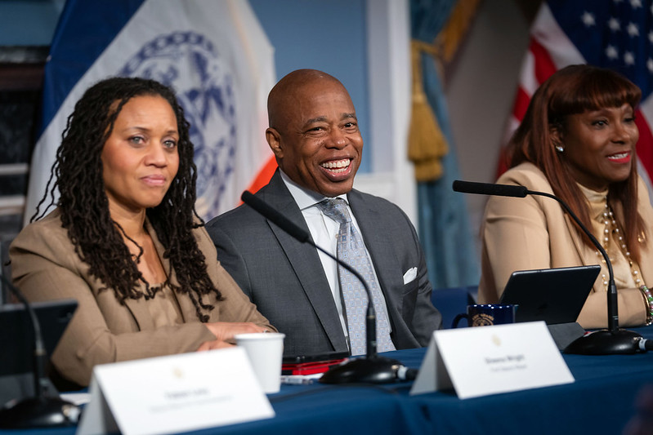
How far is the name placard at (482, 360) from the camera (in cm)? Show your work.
Edge pixels: (410, 392), (573, 376)
Real size ≈ 26.1 cm
Size in pixels = sqrt((573 - 410)^2 + (392 - 376)^2) = 164 px
Focal length ≈ 3130 px
Distance from the camera = focal length * real size / size in pixels = 3130 * 26.1 / 164 = 498.1 cm
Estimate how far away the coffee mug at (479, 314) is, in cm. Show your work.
Edge pixels: (454, 317), (516, 312)
Real size ≈ 10.5 cm
Size in pixels = sqrt((516 - 454)^2 + (317 - 312)^2) = 62 px
Distance from the camera = focal length * real size / size in pixels = 3130 * 10.5 / 62 = 530.1 cm
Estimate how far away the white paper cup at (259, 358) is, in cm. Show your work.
Edge pixels: (266, 332), (266, 394)
Real size ≈ 9.9 cm
Size in pixels = 394 - 332 = 62 px
Distance from the camera = focal length * real size / size in pixels = 3130 * 9.9 / 62 = 499.8 cm
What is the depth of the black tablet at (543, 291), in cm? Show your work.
Edge pixels: (499, 300), (590, 293)
Real size ≈ 15.8 cm
Size in pixels = sqrt((590 - 499)^2 + (300 - 293)^2) = 91 px
Distance from the camera = focal length * real size / size in pixels = 3130 * 15.8 / 91 = 543.5 cm
